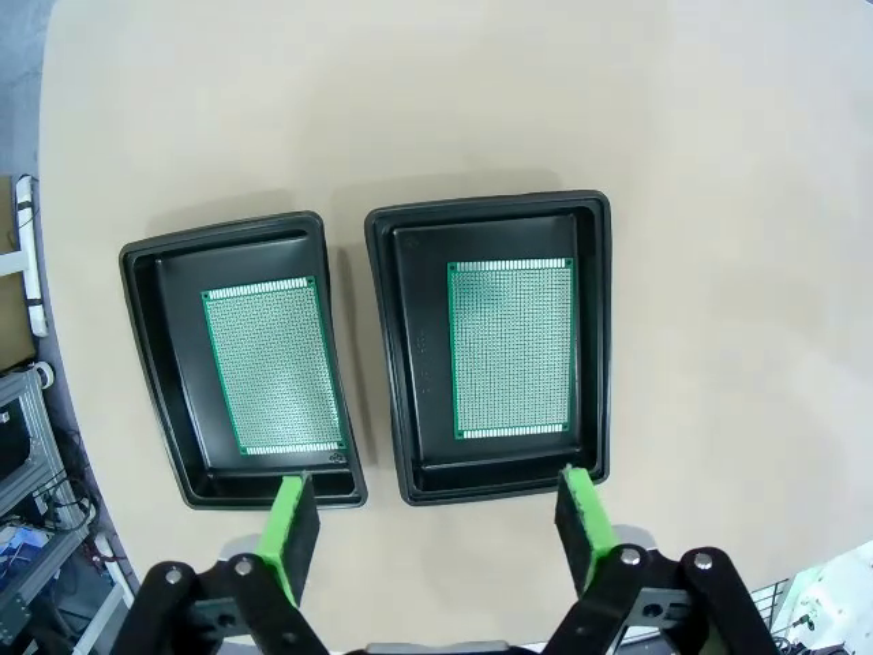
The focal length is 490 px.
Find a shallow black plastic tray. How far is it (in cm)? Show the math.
Location: (413, 239)
Opposite edges: (388, 358), (609, 333)
Size in the image = √((609 − 388)² + (358 − 333)²) = 222 px
True size ≈ 13.3 cm
Distance from the camera = focal length × true size / size in the image = 490 × 13.3 / 222 = 29.4 cm
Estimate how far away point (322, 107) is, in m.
0.27
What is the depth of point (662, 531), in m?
0.36
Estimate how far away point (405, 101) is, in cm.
27.4
